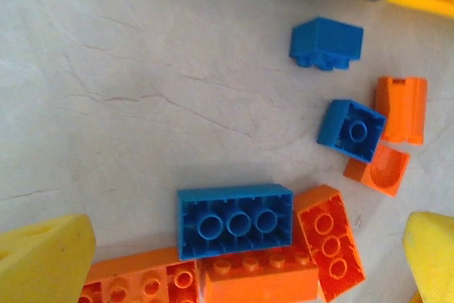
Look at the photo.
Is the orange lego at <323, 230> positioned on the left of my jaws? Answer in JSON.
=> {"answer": false}
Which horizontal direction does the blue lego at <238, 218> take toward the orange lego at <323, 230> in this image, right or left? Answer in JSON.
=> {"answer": "right"}
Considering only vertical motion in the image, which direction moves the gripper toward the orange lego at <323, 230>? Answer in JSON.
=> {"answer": "down"}
